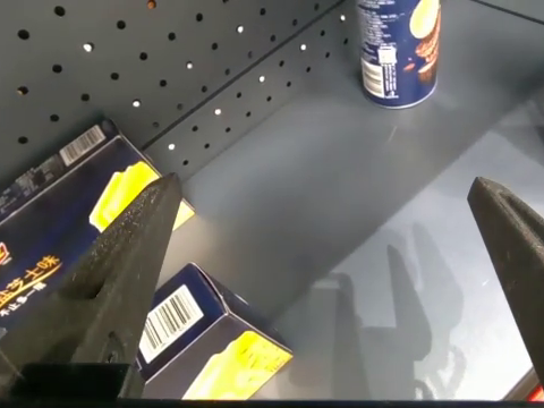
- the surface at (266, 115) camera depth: 36.2 centimeters
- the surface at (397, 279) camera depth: 24.4 centimeters
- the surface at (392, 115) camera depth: 32.0 centimeters
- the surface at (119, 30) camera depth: 25.3 centimeters
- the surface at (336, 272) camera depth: 26.1 centimeters
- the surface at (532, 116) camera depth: 27.4 centimeters
